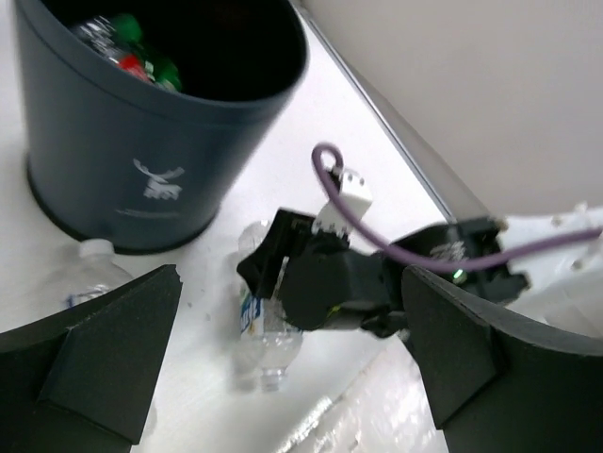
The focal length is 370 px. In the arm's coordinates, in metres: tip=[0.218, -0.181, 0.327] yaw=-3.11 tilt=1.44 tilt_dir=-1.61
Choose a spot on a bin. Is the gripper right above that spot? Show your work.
Bin: pixel (135, 162)
Going straight down, the gripper lands at: (154, 381)
Error right in the image ≈ -0.071 m
Error up in the image ≈ 0.130 m
Image right, in the arm's axes = (cos(yaw), sin(yaw)) = (cos(-3.11), sin(-3.11)) = (-1.000, -0.032)
Image up, in the arm's axes = (-sin(yaw), cos(yaw)) = (0.032, -1.000)
Move = error right × image right + error up × image up = -0.071 × (-1.000, -0.032) + 0.130 × (0.032, -1.000) = (0.075, -0.128) m
Target = tip + move = (0.218, -0.181) + (0.075, -0.128) = (0.293, -0.309) m
Length of the move = √(0.075² + (-0.128)²) = 0.148 m
Lined up (within 0.02 m)? 0.148 ≥ 0.02, so no
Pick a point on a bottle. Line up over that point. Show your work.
Bottle: pixel (275, 342)
Going straight down, the gripper lands at: (154, 381)
Error right in the image ≈ 0.109 m
Error up in the image ≈ 0.042 m
Image right, in the arm's axes = (cos(yaw), sin(yaw)) = (cos(-3.11), sin(-3.11)) = (-1.000, -0.032)
Image up, in the arm's axes = (-sin(yaw), cos(yaw)) = (0.032, -1.000)
Move = error right × image right + error up × image up = 0.109 × (-1.000, -0.032) + 0.042 × (0.032, -1.000) = (-0.108, -0.045) m
Target = tip + move = (0.218, -0.181) + (-0.108, -0.045) = (0.110, -0.226) m
Length of the move = √((-0.108)² + (-0.045)²) = 0.117 m
Lined up already (within 0.02 m)? 0.117 ≥ 0.02, so no
